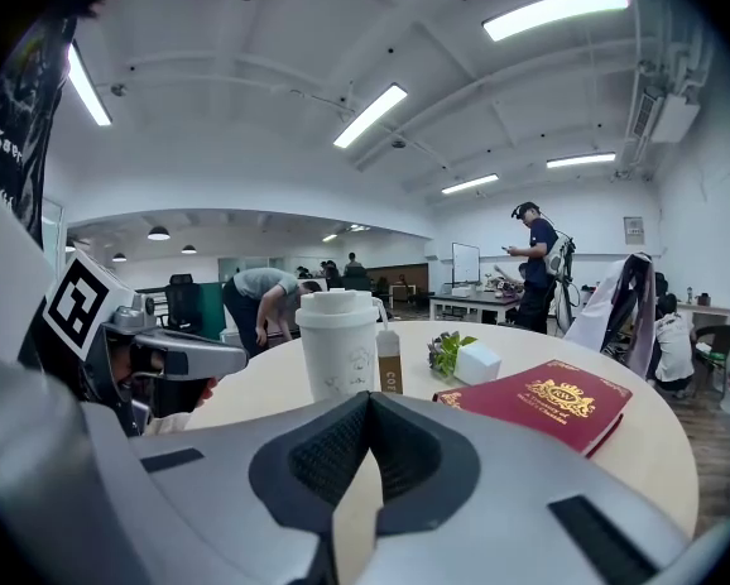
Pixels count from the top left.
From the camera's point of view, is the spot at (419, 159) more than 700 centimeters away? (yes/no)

No

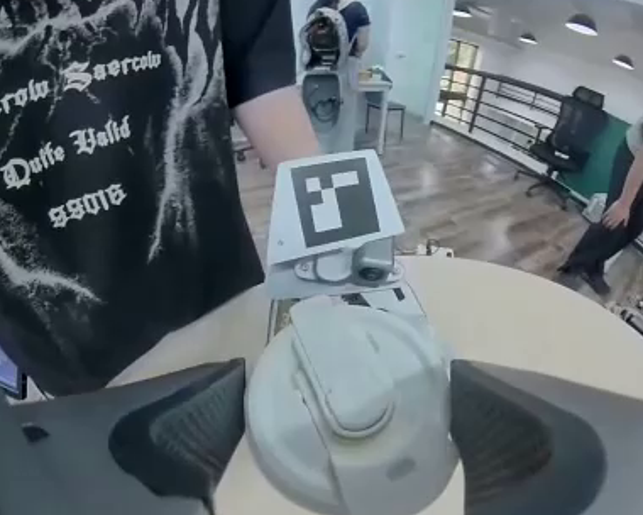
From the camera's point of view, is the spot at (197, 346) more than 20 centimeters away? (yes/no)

Yes

